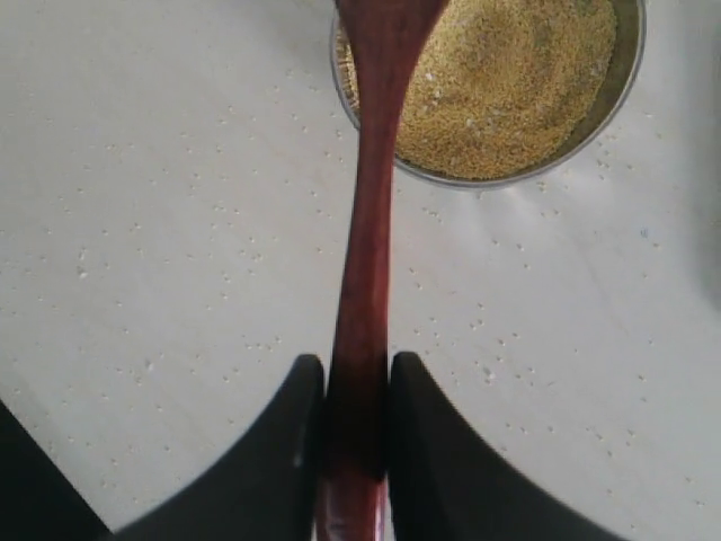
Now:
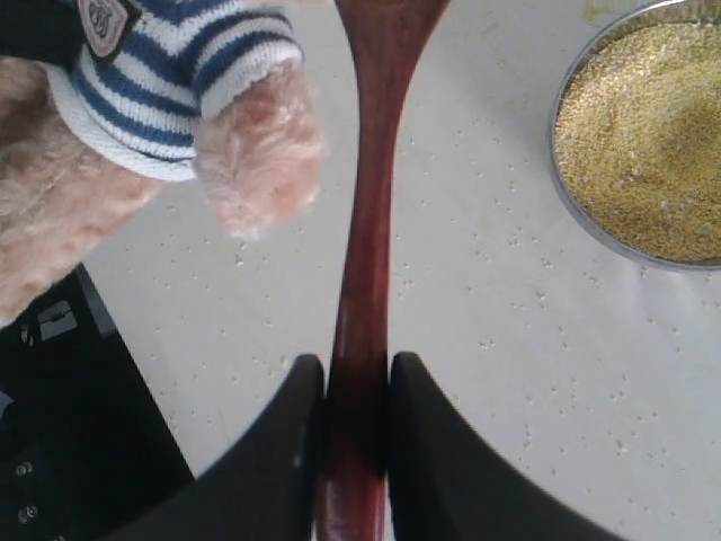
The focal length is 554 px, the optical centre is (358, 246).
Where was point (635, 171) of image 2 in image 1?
[437, 94]
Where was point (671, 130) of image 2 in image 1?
[468, 41]
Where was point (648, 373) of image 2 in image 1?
[502, 295]
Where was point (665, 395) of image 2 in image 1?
[522, 313]
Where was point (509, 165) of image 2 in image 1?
[331, 112]
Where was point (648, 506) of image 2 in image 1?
[525, 427]
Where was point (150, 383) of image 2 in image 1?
[21, 418]
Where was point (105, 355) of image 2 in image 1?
out of view
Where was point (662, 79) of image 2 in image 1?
out of view
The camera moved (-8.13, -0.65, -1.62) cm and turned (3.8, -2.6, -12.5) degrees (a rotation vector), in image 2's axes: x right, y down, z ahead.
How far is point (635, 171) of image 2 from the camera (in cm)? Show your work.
Match in image 1: (437, 94)
Lens distortion: small
Corrected for the turn = (437, 94) rotated by (-3.8, 2.6, 12.5) degrees = (488, 155)
Shift in x = 488 − 635 = -147 px
Pixels from centre = 488 − 358 = 130 px
Depth = (focal length × move right − pixels from centre × move ahead) ÷ shift = (554 × (-8.13) − 130 × (-1.62)) ÷ (-147) = (-4504.02 − (-210.6)) ÷ (-147) = -4293.42 ÷ (-147) = 29.2 cm
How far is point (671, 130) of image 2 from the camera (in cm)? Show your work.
Match in image 1: (468, 41)
Lens distortion: small
Corrected for the turn = (468, 41) rotated by (-3.8, 2.6, 12.5) degrees = (529, 110)
Shift in x = 529 − 671 = -142 px
Pixels from centre = 529 − 358 = 171 px
Depth = (focal length × move right − pixels from centre × move ahead) ÷ shift = (554 × (-8.13) − 171 × (-1.62)) ÷ (-142) = (-4504.02 − (-277.02)) ÷ (-142) = -4227 ÷ (-142) = 29.8 cm
